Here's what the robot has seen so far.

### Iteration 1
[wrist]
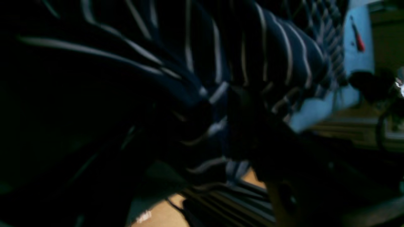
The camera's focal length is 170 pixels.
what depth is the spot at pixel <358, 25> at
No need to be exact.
about 23 inches
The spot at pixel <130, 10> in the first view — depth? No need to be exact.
about 4 inches
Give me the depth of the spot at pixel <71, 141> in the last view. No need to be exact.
about 4 inches

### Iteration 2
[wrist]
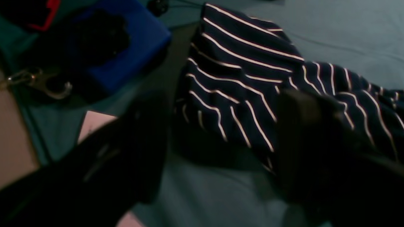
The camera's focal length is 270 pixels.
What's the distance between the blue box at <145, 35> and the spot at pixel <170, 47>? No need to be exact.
about 2 inches

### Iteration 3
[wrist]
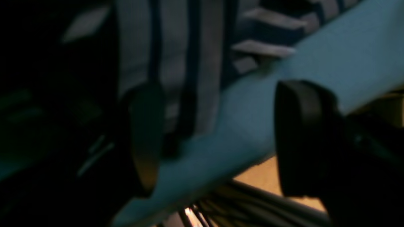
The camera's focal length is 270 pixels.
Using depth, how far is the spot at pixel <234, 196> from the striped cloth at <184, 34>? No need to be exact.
about 11 inches
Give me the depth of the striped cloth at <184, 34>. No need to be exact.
about 7 inches
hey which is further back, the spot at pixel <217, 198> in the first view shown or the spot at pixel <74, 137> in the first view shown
the spot at pixel <217, 198> in the first view shown
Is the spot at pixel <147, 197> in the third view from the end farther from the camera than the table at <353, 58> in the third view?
nope
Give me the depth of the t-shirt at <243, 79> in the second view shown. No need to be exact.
about 15 inches
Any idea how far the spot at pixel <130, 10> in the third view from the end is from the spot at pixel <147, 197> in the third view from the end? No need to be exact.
about 5 inches
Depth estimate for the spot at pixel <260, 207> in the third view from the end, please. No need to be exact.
about 10 inches
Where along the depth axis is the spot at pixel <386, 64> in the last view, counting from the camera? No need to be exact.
about 10 inches
